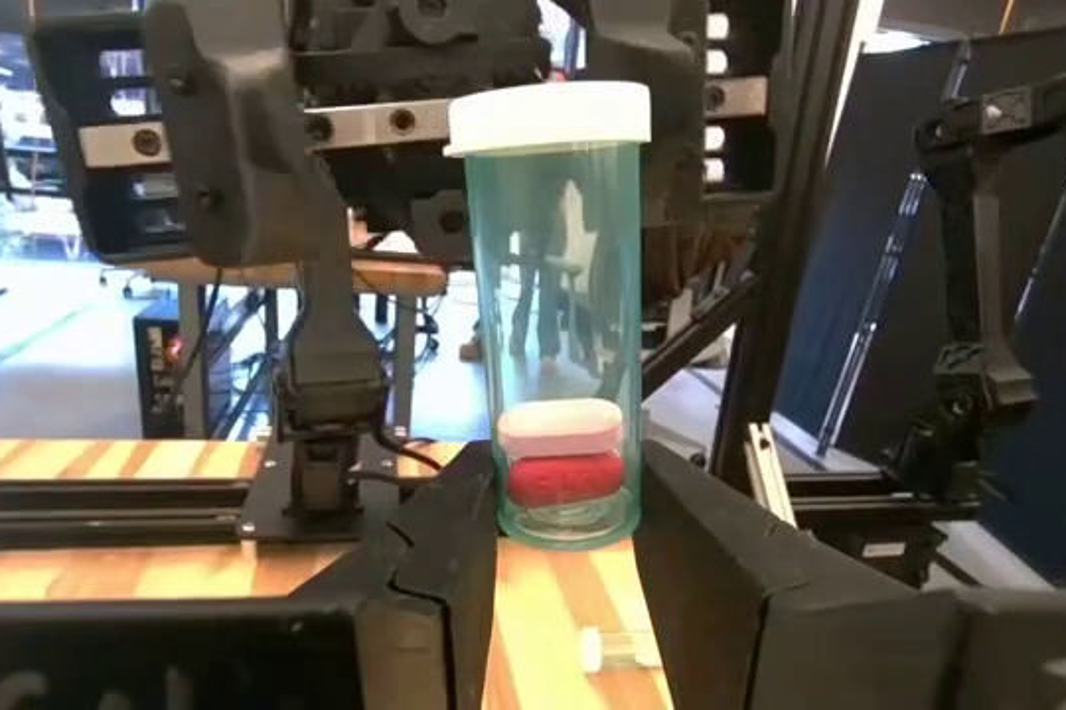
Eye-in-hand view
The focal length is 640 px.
Q: Checking: how far is the white cap at (557, 115) from my camera right now? Roughly is fine.
A: 3 inches
Q: What does the white cap at (557, 115) measure lengthwise? Roughly is fine.
A: 1 inch
